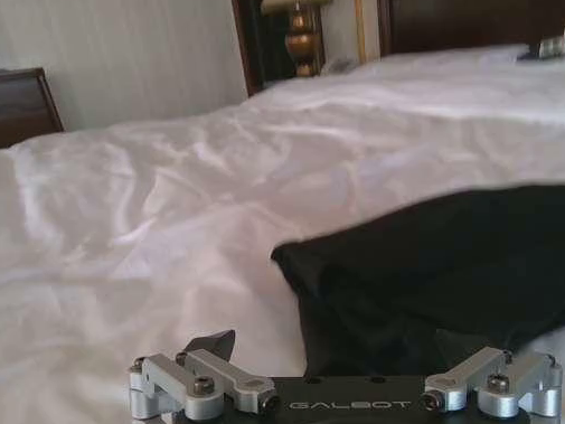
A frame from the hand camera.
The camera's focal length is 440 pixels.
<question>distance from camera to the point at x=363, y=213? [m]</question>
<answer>Around 0.489 metres</answer>
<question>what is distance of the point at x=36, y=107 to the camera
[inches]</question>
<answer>Around 109.2 inches</answer>
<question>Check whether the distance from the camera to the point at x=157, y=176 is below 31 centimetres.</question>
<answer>No</answer>
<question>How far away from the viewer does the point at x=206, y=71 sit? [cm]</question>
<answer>Around 376.3 centimetres</answer>
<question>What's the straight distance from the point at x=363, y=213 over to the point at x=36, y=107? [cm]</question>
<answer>Around 283.6 centimetres</answer>
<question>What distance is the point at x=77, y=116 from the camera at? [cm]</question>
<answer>Around 335.3 centimetres</answer>
